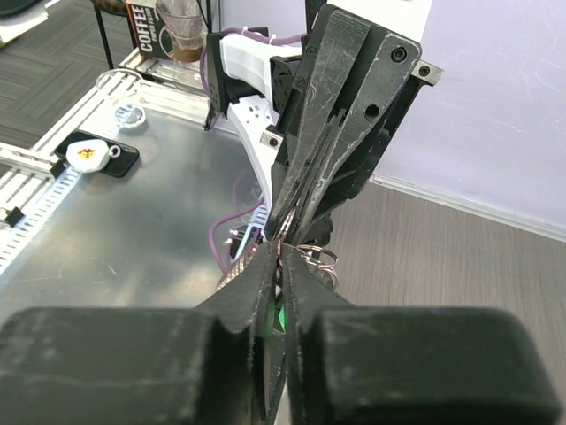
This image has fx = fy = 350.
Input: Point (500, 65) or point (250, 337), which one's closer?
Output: point (250, 337)
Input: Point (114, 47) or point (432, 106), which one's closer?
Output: point (432, 106)
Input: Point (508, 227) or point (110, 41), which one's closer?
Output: point (508, 227)
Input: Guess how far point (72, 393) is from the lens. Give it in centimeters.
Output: 3.0
